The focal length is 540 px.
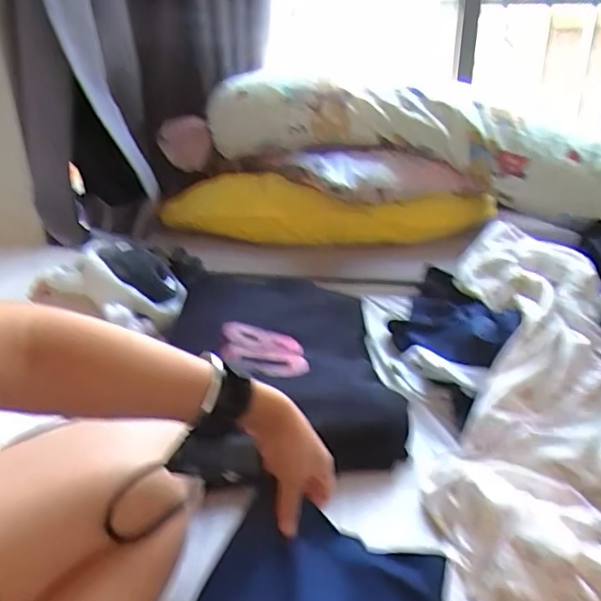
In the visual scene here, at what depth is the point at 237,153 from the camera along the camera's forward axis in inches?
45.64

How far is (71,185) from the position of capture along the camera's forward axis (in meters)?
1.08

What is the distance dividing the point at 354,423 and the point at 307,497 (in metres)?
0.10

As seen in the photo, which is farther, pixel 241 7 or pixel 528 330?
pixel 241 7

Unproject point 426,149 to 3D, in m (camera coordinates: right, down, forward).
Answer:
(0.237, -0.285, 1.010)

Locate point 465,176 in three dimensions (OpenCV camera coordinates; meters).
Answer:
(0.313, -0.235, 1.017)

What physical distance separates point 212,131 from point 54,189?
0.35m

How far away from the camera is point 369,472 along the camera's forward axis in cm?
59.9

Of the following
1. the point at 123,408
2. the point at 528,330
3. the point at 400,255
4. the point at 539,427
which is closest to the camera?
the point at 123,408

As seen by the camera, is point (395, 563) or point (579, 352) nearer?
point (395, 563)

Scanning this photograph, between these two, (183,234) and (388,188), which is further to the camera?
(183,234)

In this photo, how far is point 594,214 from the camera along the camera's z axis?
102.3cm

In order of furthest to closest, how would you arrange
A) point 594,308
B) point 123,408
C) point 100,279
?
point 100,279 → point 594,308 → point 123,408

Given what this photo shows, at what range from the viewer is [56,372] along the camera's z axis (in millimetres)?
342

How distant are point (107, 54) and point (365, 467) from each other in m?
0.95

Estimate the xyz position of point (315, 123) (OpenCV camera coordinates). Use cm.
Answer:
(2.9, -33.7, 102.5)

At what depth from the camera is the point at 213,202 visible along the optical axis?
1.11 m

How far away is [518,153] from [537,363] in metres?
0.59

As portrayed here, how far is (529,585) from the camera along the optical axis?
16.76 inches

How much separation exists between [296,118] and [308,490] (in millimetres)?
741

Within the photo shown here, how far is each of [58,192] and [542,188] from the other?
0.90 m

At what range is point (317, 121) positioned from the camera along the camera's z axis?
1.01 meters

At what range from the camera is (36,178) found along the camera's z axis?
956 mm
